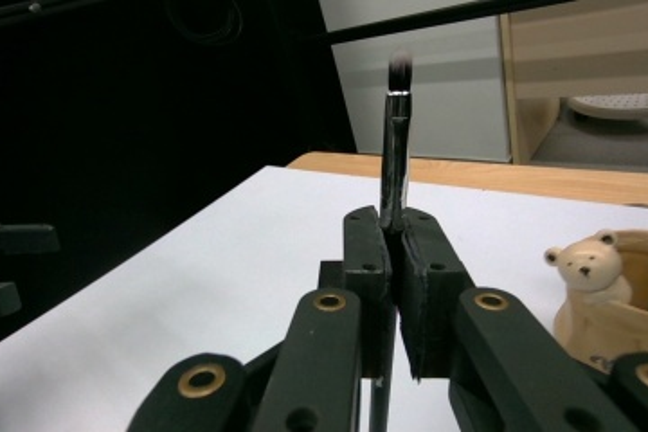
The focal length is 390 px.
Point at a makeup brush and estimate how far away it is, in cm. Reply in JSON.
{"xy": [398, 74], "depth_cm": 8.8}
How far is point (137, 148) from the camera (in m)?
1.270
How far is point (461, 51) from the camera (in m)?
1.429
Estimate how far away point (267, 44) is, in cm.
155.0
